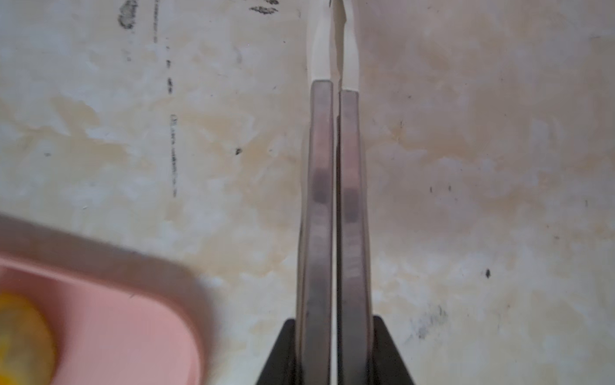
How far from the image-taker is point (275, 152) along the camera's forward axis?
0.537 ft

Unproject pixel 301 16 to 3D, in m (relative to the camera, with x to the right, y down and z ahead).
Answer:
(-0.003, -0.096, 0.164)

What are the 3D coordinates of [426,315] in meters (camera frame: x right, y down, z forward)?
(0.066, 0.063, 0.162)

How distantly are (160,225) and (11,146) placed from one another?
87 millimetres

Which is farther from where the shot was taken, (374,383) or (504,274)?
(504,274)

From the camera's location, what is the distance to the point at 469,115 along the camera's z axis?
163 millimetres

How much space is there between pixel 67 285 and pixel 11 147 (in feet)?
0.246

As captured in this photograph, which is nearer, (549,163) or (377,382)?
(377,382)

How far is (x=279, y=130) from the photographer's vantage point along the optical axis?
0.537ft

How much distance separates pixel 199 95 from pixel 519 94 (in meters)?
0.185

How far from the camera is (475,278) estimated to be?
6.37 inches

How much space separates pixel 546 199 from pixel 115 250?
24.0 cm

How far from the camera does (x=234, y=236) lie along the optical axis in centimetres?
16.3

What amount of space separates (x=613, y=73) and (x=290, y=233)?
215 millimetres

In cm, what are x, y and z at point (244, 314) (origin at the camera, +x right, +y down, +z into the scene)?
(-3.2, 6.0, 16.2)

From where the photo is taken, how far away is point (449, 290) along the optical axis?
16.2cm

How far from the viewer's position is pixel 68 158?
0.165m

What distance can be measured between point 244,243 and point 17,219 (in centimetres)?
11.7

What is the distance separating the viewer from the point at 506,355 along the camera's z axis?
0.161 meters

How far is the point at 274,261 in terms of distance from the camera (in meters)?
0.163

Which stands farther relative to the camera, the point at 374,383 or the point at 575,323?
the point at 575,323
